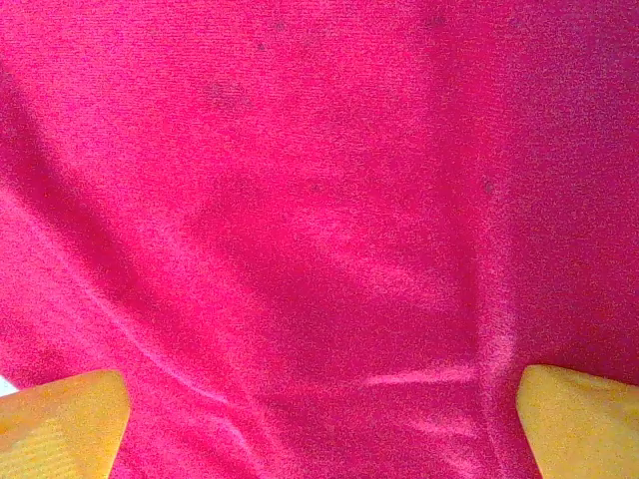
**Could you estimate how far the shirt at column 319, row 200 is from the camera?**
~10.1 cm

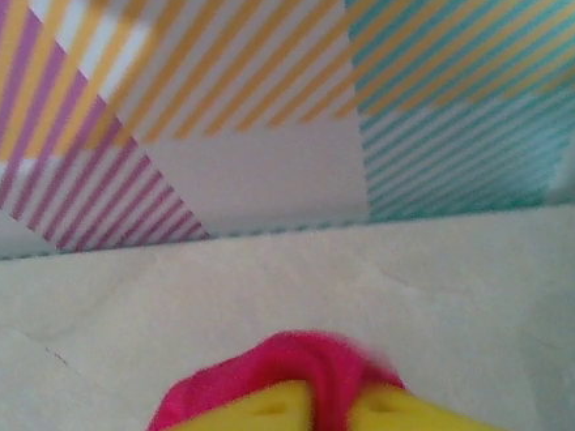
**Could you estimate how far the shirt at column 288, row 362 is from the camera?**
~10.1 cm

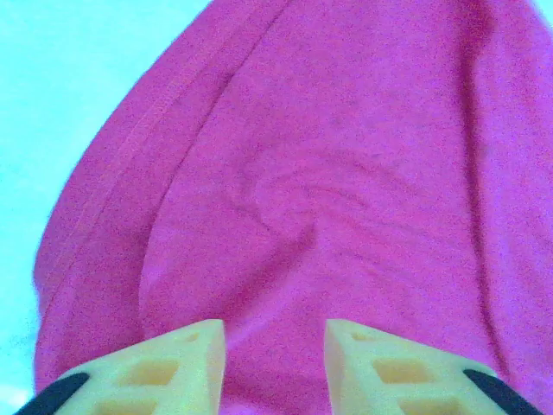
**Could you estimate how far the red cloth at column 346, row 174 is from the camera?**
~23.7 cm

